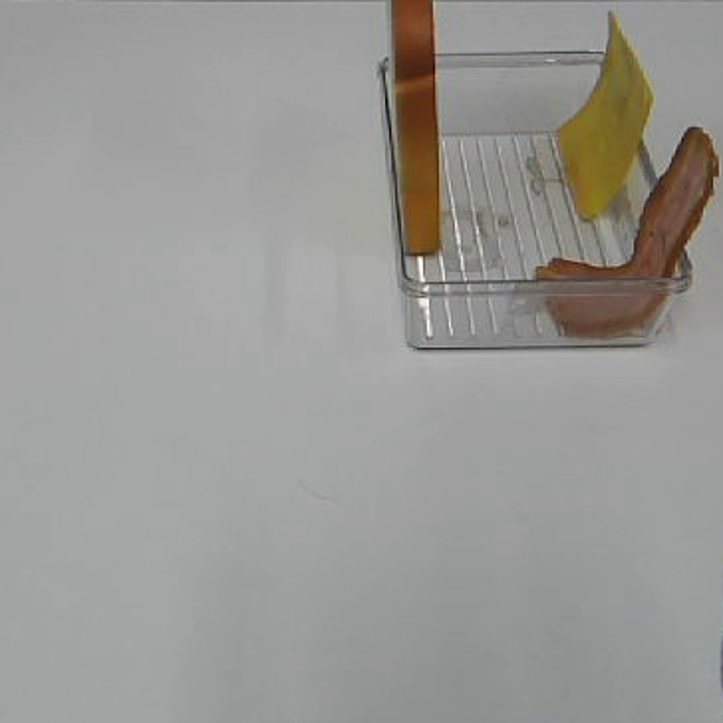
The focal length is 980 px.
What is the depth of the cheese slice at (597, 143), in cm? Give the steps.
Actual size: about 8.4 cm
Opposite edges: (573, 200), (635, 56)
Size in pixels = sqrt((635 - 573)^2 + (200 - 56)^2) = 157 px
Depth = focal length * actual size / size in pixels = 980 * 8.4 / 157 = 52.4 cm
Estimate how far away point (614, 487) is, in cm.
42.5
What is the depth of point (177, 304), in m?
0.495
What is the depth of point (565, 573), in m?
0.397
